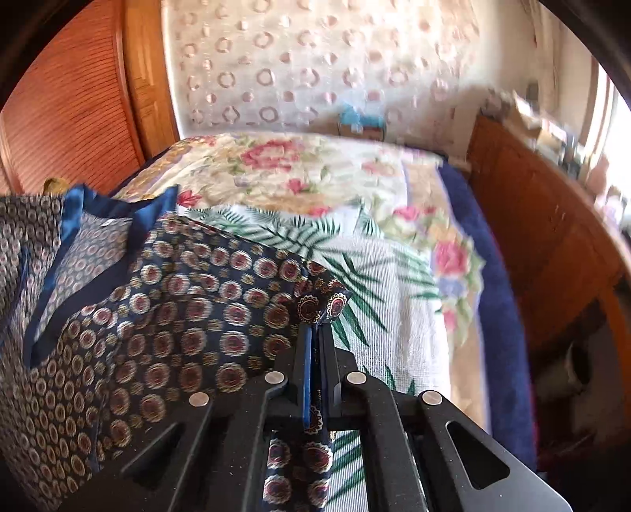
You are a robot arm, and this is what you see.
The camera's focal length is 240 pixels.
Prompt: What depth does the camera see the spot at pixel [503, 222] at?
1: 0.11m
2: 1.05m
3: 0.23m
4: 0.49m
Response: 2

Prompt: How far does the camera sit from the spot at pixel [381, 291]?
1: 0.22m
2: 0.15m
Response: 2

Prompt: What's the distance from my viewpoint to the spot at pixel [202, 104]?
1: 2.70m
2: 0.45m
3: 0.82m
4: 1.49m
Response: 4

